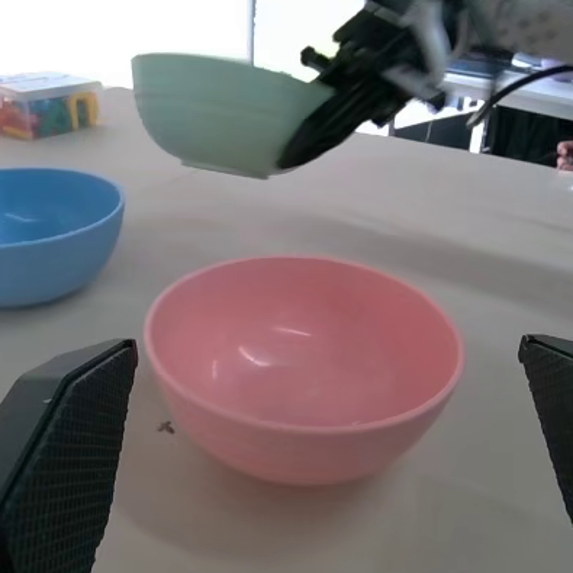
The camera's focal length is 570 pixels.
Which way should the blue bowl at (44, 211) slide to get closer to the centre of the photo, right or left?
(1) right
(2) left
Answer: (1)
If every pixel's x were replaced by width minus x, which side would the blue bowl at (44, 211) land on, right or left?
(1) right
(2) left
Answer: (1)
